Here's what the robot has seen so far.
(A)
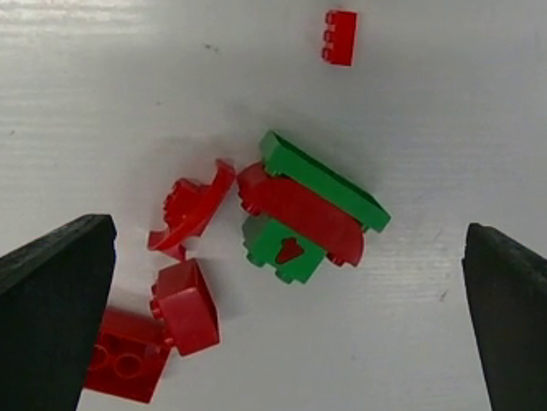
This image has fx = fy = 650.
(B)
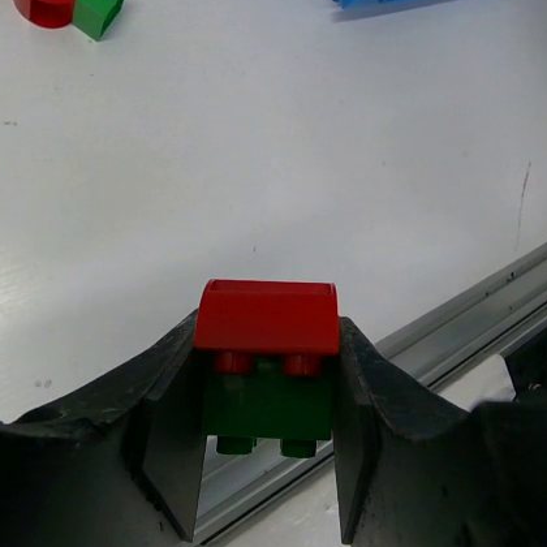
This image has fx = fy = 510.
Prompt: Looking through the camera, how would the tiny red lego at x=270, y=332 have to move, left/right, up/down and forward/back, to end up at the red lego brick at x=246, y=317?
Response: 0.2 inches to the left, 0.1 inches up and 0.1 inches forward

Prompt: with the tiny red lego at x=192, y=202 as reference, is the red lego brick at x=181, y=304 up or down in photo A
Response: Down

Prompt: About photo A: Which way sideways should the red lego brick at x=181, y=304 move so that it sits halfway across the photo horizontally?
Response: Right

